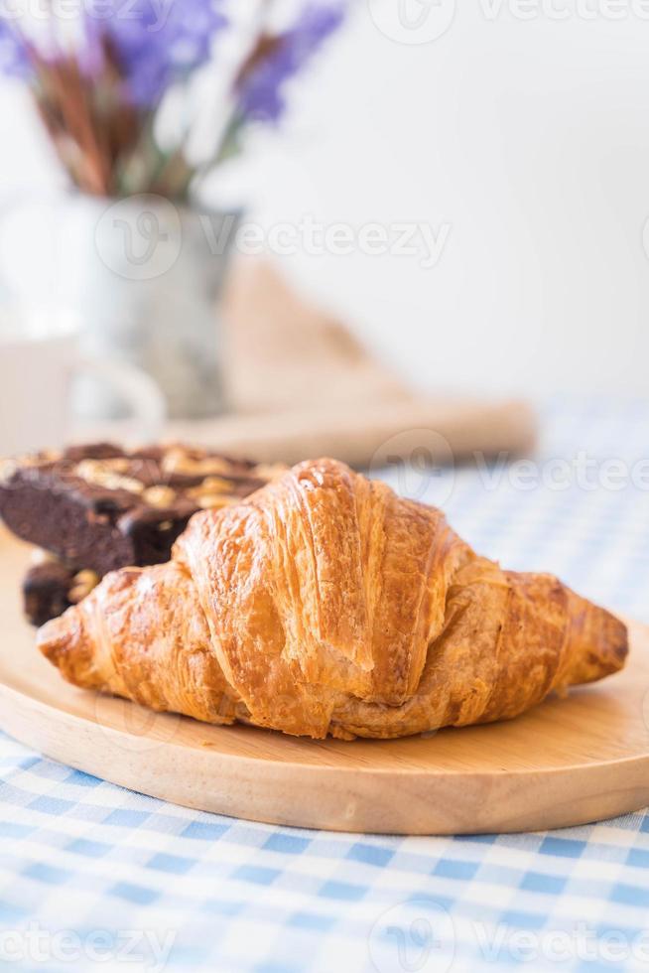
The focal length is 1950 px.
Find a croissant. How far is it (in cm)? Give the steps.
Location: (332, 618)
Opposite edges: (51, 622), (622, 625)
Size in pixels = sqrt((622 - 51)^2 + (625 - 622)^2) = 571 px
Real size ≈ 14.9 cm
Distance from the camera = focal length * real size / size in pixels = 1950 * 14.9 / 571 = 50.9 cm
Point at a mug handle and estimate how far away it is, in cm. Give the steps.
Location: (131, 391)
Opposite edges: (79, 355), (164, 423)
Size in pixels = sqrt((164 - 79)^2 + (423 - 355)^2) = 109 px
Real size ≈ 4.2 cm
Distance from the camera = focal length * real size / size in pixels = 1950 * 4.2 / 109 = 75.1 cm
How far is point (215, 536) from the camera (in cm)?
51.6
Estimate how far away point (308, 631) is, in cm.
49.5
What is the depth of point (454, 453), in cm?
81.3
